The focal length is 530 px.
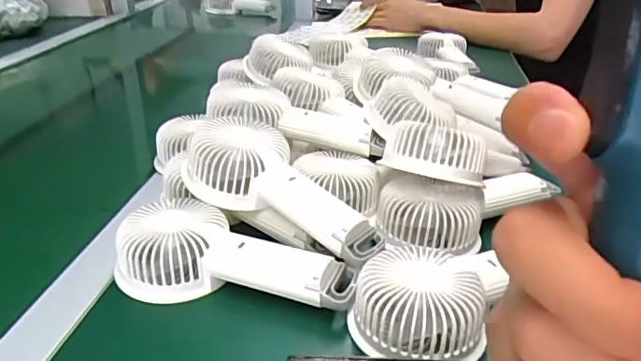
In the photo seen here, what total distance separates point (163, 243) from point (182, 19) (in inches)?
60.47

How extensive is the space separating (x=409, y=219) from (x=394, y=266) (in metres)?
0.072

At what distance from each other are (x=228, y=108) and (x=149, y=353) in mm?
237

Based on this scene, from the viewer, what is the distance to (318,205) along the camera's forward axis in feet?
1.302

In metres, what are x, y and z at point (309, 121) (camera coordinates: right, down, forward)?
(-0.010, -0.055, 0.489)

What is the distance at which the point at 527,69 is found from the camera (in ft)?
3.143

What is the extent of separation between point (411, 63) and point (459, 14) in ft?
1.518

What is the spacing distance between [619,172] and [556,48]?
88.5cm

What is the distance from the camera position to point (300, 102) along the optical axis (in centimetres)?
55.4

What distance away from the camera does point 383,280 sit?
1.102ft

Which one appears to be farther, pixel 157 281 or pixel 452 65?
pixel 452 65

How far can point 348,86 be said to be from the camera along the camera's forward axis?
1.941ft

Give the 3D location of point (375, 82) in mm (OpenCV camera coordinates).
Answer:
(57, -102, 549)

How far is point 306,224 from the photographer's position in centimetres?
38.7

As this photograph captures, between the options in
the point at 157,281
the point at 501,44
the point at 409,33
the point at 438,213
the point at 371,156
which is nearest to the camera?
the point at 157,281

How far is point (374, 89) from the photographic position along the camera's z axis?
55.0cm

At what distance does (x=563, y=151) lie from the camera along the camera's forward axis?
0.128m

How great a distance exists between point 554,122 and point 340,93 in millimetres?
435

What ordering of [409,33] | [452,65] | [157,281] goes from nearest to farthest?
[157,281]
[452,65]
[409,33]

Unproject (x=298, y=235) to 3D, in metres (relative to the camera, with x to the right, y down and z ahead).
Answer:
(-0.017, 0.042, 0.405)

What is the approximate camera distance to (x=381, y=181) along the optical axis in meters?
0.448

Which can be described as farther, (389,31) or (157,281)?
(389,31)

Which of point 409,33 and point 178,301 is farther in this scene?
point 409,33
